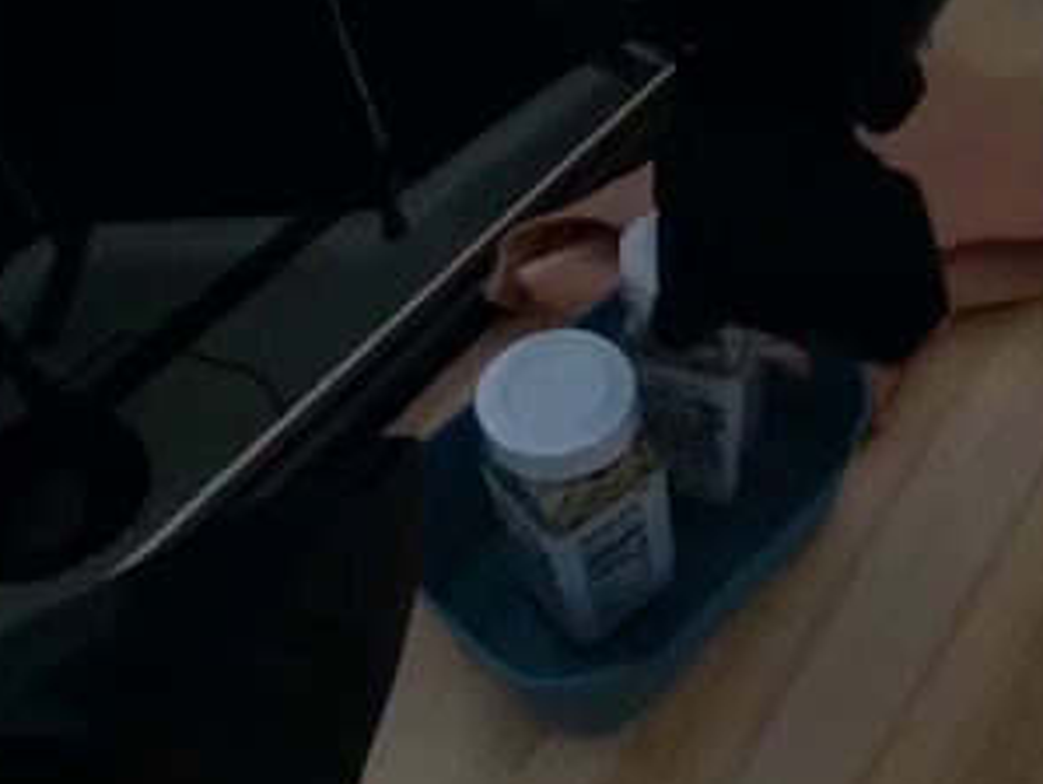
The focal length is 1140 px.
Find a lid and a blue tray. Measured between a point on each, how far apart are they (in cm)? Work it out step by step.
Lid: at (554, 393), depth ≈ 31.2 cm
Blue tray: at (586, 687), depth ≈ 32.4 cm
Difference across the image ≈ 8.6 cm
Depth difference = 32.4 − 31.2 = 1.2 cm
Total distance = √(difference across the image² + depth difference²) = √(8.6² + 1.2²) = 8.7 cm
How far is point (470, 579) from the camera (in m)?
0.39
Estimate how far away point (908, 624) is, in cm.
37.6
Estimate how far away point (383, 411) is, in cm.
44.7
